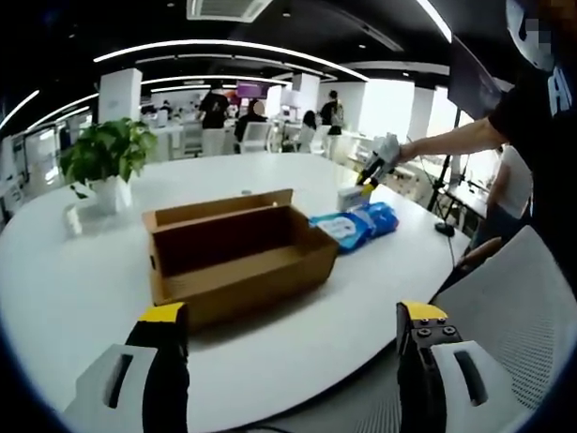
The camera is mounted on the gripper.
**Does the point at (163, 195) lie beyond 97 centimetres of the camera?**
No

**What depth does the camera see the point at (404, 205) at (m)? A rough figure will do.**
0.75 metres

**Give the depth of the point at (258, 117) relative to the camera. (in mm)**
2584 millimetres

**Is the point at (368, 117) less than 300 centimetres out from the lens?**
No

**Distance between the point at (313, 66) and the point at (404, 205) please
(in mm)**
6146 millimetres

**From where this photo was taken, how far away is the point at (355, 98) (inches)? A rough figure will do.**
203 inches

